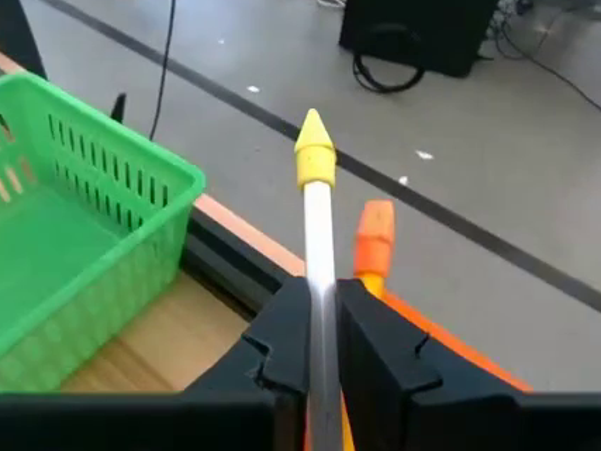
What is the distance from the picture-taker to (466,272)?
1273 millimetres

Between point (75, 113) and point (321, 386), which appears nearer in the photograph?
point (321, 386)

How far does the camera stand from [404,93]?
1.862 m

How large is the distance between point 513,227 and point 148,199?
141.0 cm

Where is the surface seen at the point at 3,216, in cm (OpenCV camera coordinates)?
(-13.9, -0.4, 20.6)

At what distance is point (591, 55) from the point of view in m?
2.256

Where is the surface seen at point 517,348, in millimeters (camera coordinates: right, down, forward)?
(524, 298, 1129)

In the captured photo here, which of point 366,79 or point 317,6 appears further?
point 317,6

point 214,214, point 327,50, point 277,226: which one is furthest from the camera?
point 327,50

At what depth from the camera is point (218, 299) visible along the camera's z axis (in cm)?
19.4

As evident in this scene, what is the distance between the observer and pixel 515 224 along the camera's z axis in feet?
4.646

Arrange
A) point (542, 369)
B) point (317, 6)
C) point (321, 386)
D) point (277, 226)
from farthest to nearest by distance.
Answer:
point (317, 6) > point (277, 226) > point (542, 369) > point (321, 386)

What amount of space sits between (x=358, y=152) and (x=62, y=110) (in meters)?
1.431

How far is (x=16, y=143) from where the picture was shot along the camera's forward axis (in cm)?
20.2

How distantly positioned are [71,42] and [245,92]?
0.829m

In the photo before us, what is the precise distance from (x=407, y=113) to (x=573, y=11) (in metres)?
1.060

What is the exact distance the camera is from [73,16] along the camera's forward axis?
6.767ft

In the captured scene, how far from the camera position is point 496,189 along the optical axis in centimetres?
151.8

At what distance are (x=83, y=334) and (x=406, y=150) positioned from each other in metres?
1.553

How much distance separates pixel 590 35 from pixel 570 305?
1847mm

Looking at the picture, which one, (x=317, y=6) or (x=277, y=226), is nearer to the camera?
(x=277, y=226)

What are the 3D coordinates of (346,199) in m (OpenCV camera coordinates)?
(0.141, -0.081, 1.415)

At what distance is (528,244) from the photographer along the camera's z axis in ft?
4.486
